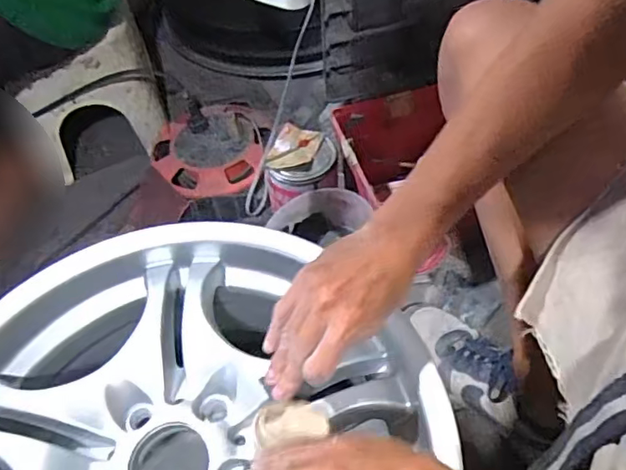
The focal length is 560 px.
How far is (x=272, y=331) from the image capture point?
1.536ft

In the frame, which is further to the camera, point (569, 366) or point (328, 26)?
point (328, 26)

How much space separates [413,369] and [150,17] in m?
0.88

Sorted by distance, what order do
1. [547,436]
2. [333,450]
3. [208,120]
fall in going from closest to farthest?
[333,450] → [547,436] → [208,120]

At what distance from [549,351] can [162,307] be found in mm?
365

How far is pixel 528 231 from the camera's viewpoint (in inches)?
18.81

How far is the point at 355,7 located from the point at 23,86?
490mm

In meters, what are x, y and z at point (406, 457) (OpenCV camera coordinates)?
(0.058, 0.137, 0.346)

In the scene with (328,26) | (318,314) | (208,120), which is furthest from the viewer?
(208,120)

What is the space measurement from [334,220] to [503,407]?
1.102 ft

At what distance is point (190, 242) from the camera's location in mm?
580

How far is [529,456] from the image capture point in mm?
607

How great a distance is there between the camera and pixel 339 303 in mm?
424

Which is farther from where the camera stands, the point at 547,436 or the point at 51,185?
the point at 51,185

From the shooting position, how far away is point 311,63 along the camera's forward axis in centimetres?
106.6

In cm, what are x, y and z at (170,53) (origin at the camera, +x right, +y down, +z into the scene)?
(-27.8, -35.5, 108.7)

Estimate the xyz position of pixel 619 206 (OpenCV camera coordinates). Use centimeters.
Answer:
(23.0, -2.1, 42.4)

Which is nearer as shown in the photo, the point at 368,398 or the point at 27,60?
the point at 368,398

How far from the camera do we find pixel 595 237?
432 millimetres

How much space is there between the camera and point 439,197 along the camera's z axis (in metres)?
0.42

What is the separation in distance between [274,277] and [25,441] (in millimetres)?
267

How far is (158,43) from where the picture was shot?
1.08 meters
